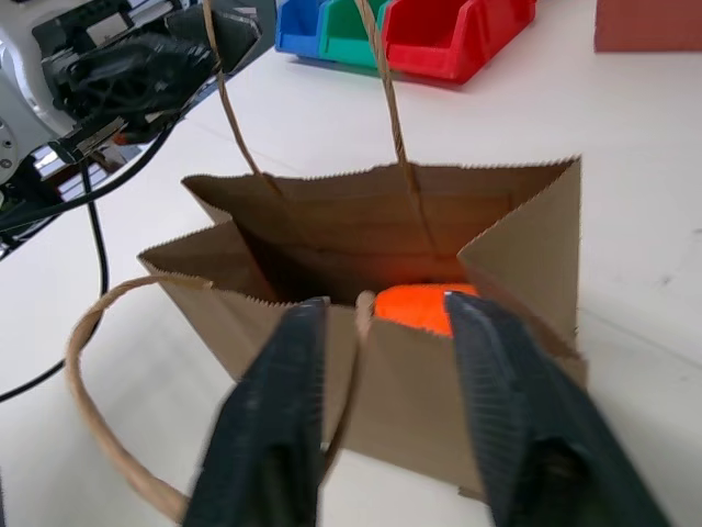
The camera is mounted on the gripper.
Which is at a greater distance from the camera, the spot at pixel 525,348 or the spot at pixel 193,394? Answer in a sentence.
Between the spot at pixel 525,348 and the spot at pixel 193,394, the one lying at greater depth is the spot at pixel 193,394.
I'd like to know which is nearer the camera: the spot at pixel 227,226 or the spot at pixel 310,497. Answer in a sentence.
In the comparison between the spot at pixel 227,226 and the spot at pixel 310,497, the closer to the camera is the spot at pixel 310,497.
Please estimate how far the spot at pixel 227,226 lies from the spot at pixel 317,231. Answer in a sentence.
As the crow flies, the spot at pixel 227,226 to the spot at pixel 317,231 is 5.0 cm.
I'm wondering how far the spot at pixel 525,348 is from the spot at pixel 403,256. Answer in a sentence.
Measured in 3D, the distance from the spot at pixel 403,256 to the spot at pixel 525,348 is 17.0 cm.
From this vantage point, how far off is the spot at pixel 640,354? Answer in a sentence.
The camera is separated from the spot at pixel 640,354 by 23.9 cm.
What is the depth value of the spot at pixel 317,231? Answer in a sentence.
From where the picture was taken, the spot at pixel 317,231 is about 25.0 cm away.
